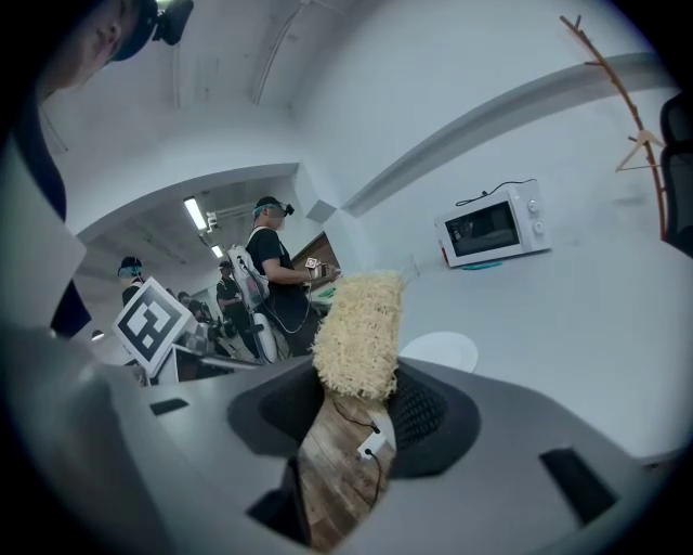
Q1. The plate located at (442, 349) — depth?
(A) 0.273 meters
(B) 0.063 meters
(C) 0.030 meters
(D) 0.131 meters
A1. (A)

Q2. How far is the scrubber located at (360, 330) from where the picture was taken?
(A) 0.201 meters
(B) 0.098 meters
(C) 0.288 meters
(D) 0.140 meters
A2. (B)

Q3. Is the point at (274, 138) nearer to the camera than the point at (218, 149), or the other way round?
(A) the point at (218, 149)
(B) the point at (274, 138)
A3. (A)

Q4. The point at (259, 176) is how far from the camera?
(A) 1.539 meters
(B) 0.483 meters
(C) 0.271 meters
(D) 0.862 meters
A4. (A)

